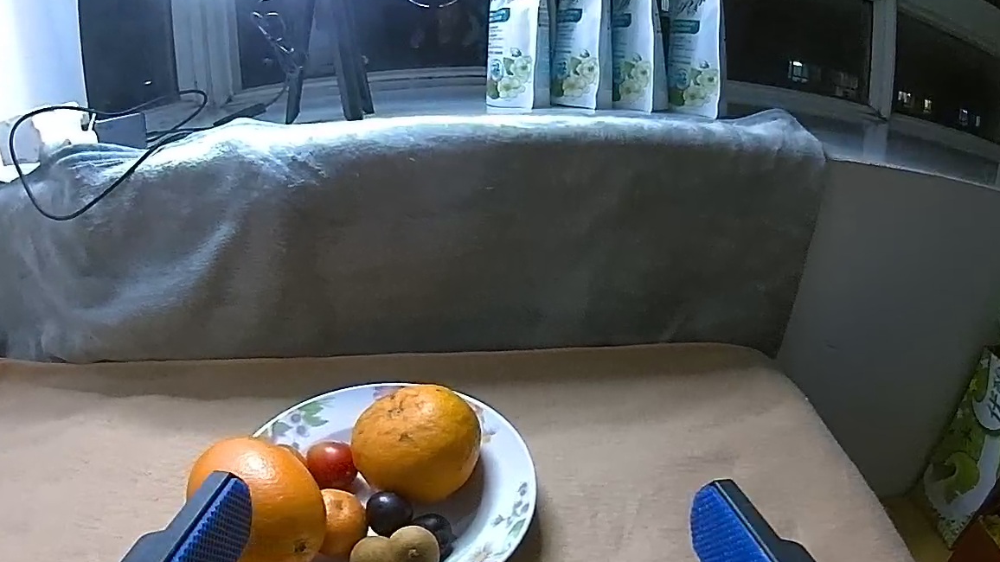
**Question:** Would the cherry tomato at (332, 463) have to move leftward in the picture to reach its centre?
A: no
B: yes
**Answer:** A

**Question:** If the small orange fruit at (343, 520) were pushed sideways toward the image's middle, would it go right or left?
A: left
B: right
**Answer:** B

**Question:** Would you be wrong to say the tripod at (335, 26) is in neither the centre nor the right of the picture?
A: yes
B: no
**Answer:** B

